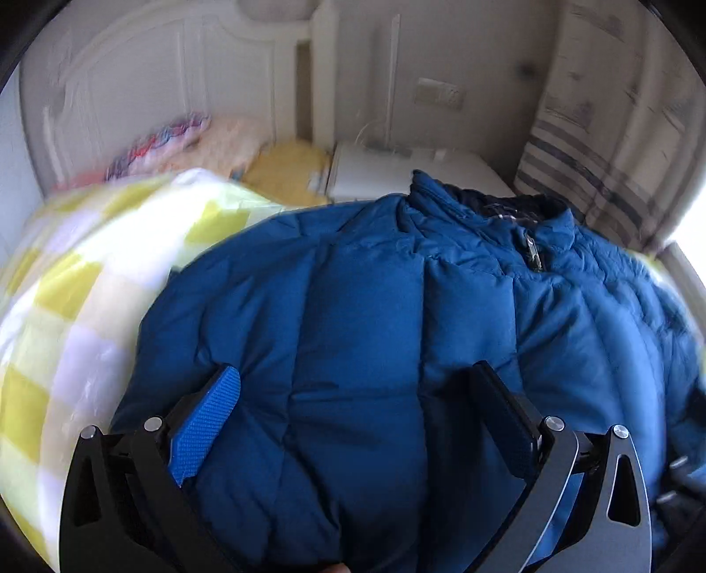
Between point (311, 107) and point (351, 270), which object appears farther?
point (311, 107)

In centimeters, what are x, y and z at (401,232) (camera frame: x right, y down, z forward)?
(3.5, -4.5, 19.8)

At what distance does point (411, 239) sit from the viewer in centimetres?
18.1

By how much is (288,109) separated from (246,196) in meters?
0.670

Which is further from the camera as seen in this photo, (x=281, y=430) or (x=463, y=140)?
(x=463, y=140)

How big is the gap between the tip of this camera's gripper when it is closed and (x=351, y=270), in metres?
0.048

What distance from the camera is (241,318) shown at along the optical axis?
0.122 m

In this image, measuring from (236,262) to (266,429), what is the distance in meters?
0.101

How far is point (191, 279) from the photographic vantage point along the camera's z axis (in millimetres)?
140

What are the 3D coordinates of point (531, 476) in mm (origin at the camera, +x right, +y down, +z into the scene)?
(51, 54, 53)

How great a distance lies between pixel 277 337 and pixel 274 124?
881 millimetres

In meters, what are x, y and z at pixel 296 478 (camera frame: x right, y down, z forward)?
(-0.021, 0.068, 0.082)

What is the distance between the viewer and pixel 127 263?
0.533ft

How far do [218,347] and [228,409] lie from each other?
1.19 inches

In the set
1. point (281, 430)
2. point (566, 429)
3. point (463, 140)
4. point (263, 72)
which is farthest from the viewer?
point (463, 140)

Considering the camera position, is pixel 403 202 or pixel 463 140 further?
pixel 463 140

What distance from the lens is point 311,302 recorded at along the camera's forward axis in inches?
5.10

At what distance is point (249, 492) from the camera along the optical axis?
0.241 feet

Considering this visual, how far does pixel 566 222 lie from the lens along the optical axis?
0.209m

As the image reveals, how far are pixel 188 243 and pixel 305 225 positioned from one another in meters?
0.113

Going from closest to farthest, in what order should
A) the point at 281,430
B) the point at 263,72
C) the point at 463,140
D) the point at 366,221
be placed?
the point at 281,430 → the point at 366,221 → the point at 263,72 → the point at 463,140

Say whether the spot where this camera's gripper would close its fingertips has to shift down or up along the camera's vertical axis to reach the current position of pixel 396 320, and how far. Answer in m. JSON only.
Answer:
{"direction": "up", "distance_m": 0.022}

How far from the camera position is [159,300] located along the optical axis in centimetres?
13.0

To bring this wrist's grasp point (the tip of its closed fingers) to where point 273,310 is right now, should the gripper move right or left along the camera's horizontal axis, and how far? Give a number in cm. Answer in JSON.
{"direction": "left", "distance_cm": 3.8}

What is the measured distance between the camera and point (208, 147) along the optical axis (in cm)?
57.9

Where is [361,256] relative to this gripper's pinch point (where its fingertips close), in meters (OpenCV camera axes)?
(0.004, -0.055, 0.021)

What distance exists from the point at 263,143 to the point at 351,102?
31.5cm
